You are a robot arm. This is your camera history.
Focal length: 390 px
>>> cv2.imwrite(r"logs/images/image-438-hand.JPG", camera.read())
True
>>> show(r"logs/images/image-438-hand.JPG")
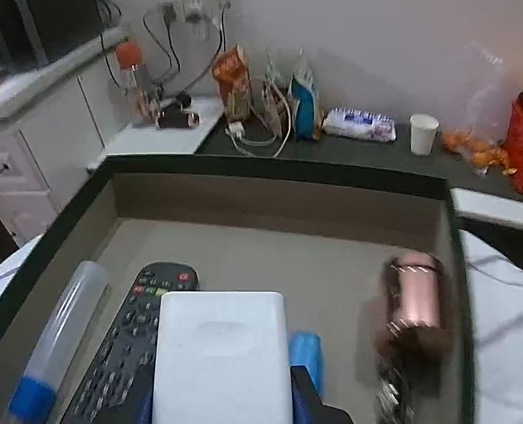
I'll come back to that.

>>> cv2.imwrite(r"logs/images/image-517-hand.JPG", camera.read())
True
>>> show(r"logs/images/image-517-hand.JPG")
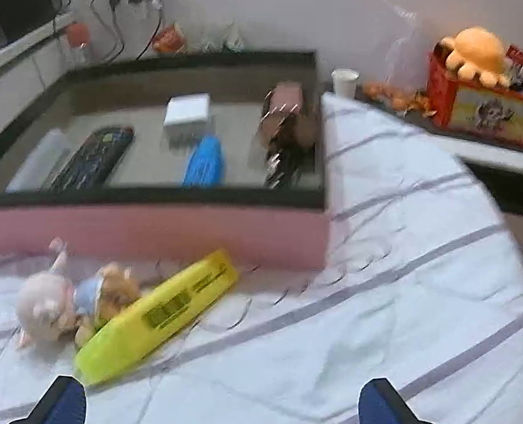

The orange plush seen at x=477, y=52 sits 33 inches from the camera.
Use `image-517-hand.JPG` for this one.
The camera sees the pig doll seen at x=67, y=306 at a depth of 7 inches.
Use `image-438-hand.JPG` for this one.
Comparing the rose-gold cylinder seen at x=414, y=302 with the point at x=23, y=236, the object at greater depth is the point at x=23, y=236.
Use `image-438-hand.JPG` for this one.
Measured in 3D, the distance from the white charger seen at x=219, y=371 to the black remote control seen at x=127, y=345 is 5 inches.
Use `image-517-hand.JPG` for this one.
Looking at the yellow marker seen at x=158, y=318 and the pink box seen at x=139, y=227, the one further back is the pink box.
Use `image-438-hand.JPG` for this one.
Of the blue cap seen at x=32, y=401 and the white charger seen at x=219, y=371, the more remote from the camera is the blue cap.
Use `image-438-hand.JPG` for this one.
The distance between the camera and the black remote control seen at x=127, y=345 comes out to 8 inches.
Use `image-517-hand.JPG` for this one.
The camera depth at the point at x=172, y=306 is 8 inches.
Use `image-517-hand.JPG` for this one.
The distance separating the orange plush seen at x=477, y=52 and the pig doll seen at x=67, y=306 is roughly 42 inches.
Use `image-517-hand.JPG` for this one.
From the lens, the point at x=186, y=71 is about 15 inches away.
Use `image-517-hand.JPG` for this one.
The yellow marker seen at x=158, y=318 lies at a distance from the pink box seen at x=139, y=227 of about 2 inches.
